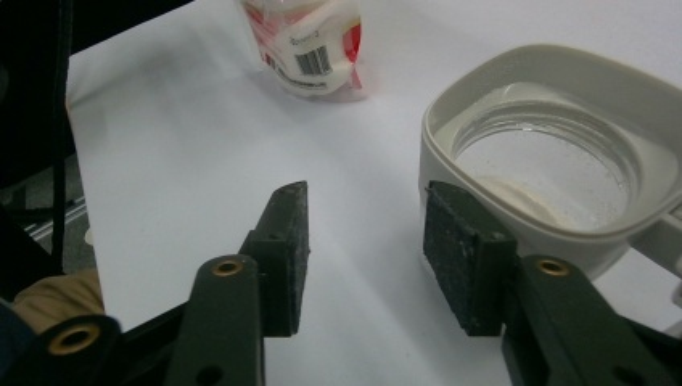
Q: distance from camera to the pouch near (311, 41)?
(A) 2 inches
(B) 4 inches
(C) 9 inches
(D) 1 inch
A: C
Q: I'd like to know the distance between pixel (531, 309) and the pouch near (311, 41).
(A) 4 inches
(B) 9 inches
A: B
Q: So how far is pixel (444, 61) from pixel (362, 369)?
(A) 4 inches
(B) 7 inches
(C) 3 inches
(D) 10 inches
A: D
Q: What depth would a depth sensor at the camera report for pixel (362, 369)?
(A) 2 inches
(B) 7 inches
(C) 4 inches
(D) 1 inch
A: B
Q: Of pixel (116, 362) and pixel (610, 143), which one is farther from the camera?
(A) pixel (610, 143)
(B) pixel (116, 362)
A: A
